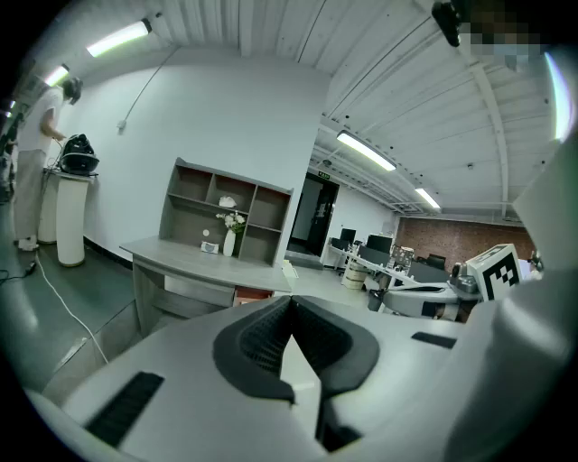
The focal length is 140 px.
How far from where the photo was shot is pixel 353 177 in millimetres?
3571

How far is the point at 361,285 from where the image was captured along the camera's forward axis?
2.92 meters

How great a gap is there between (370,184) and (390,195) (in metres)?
0.91

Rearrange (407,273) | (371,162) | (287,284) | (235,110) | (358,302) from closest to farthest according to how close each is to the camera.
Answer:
(287,284)
(235,110)
(407,273)
(358,302)
(371,162)

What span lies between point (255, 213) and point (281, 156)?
50.1 cm

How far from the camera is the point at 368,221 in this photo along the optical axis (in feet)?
13.94

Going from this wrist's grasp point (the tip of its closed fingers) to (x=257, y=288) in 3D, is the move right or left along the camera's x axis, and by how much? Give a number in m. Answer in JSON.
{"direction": "left", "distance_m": 0.159}

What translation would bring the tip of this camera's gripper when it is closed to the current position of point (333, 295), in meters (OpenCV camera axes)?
(0.844, 1.150, 2.268)

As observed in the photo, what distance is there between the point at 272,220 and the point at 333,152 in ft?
7.71

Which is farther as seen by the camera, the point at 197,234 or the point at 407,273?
the point at 407,273

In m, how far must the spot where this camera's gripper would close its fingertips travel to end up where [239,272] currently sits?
0.71

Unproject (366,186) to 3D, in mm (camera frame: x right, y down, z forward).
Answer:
(2386, -1412, 3756)

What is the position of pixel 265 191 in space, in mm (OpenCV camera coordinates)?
(-177, -306, 999)

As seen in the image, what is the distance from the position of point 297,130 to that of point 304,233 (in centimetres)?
332.2

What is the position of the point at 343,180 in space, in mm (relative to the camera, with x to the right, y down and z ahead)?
(1591, -1511, 3651)

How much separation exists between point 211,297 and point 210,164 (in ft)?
3.36

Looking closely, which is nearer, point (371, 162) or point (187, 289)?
point (187, 289)

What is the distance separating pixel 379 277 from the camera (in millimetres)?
2404

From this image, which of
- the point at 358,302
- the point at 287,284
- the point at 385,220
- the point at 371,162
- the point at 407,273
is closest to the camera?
the point at 287,284

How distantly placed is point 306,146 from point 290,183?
36.8 cm

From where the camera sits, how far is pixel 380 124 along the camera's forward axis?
149.3 cm

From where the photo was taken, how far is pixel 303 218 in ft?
13.48

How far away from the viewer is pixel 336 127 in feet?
5.94

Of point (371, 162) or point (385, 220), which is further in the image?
point (385, 220)

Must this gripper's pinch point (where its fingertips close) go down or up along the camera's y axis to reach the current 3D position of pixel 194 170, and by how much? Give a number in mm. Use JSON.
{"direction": "up", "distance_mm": 494}

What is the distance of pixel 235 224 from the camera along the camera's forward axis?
885 millimetres

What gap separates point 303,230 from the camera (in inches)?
163.56
